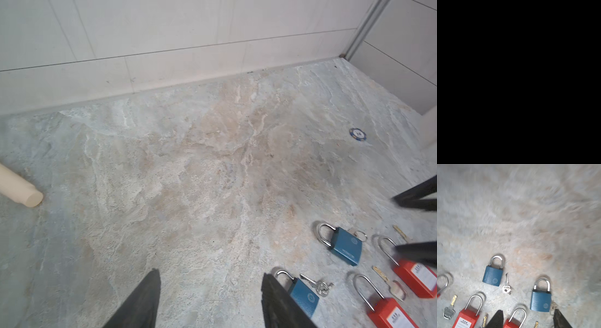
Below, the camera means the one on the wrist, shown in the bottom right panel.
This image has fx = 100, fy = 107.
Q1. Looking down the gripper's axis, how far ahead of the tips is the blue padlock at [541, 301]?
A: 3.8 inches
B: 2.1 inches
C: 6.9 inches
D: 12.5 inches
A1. A

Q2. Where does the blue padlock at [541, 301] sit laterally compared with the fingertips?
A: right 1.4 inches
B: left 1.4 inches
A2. A

